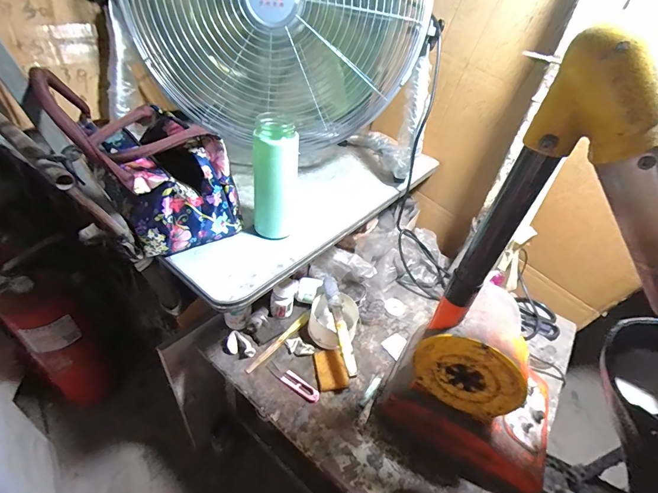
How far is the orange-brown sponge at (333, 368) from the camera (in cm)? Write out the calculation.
Edge pixels: (331, 350), (331, 391)
Real size ~ 7.1 cm
Size in the image = 391 - 350 = 41 px
Focal length ~ 340 px
Depth = focal length * real size / size in the image = 340 * 7.1 / 41 = 58.9 cm
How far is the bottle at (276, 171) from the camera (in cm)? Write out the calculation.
Edge pixels: (276, 117), (276, 239)
Real size ~ 18.3 cm
Size in the image = 239 - 117 = 122 px
Depth = focal length * real size / size in the image = 340 * 18.3 / 122 = 51.0 cm
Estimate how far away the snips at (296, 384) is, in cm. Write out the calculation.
Edge pixels: (268, 365), (317, 401)
Real size ~ 9.9 cm
Size in the image = sqrt((317 - 268)**2 + (401 - 365)**2) = 61 px
Depth = focal length * real size / size in the image = 340 * 9.9 / 61 = 55.2 cm
